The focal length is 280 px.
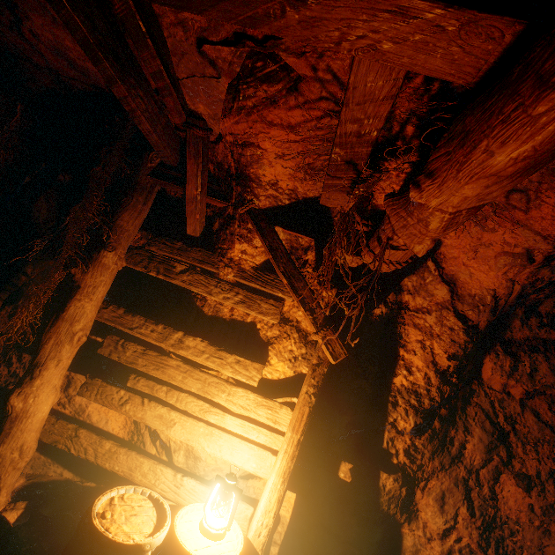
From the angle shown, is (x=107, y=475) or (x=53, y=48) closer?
(x=53, y=48)

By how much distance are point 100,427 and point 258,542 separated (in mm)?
2393

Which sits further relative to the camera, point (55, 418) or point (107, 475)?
point (107, 475)

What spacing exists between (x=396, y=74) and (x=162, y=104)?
2.28 m

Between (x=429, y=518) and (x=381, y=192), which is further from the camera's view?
(x=429, y=518)

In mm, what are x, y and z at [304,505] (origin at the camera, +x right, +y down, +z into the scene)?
(305, 2595, 3223)

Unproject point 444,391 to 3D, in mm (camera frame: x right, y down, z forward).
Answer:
(1816, 1241, 3085)

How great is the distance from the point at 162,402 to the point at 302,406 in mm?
1787

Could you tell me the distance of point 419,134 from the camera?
2.01 meters

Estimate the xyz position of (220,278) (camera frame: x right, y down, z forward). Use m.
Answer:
(-0.66, 0.02, 3.28)

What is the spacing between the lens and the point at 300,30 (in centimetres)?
126

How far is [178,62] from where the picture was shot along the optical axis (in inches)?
85.8

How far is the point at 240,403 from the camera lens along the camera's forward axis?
3.02 metres

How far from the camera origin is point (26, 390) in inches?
109

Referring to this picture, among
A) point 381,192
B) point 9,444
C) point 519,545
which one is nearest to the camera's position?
point 381,192

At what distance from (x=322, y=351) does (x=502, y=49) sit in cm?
241

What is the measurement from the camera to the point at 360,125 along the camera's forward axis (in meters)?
1.80

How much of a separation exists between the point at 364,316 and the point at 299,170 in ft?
5.33

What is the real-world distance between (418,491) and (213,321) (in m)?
2.98

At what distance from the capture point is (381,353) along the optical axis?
3.19 metres

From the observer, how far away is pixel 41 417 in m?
2.88

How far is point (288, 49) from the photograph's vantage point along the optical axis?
1802mm

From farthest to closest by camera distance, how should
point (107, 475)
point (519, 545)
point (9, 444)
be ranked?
point (107, 475) → point (519, 545) → point (9, 444)
